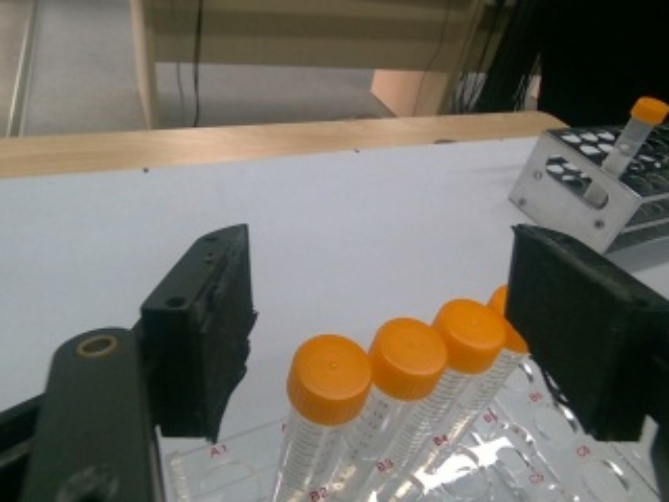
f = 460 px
Where in the image do you see any caps, and how far from the camera (in inches)? If it isn't there, say "NOT_FOUND".
Answer: column 329, row 375, 4.4 in
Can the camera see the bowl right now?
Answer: no
Find the distance between the point at column 550, row 302 and the camera.
Answer: 3.7 in
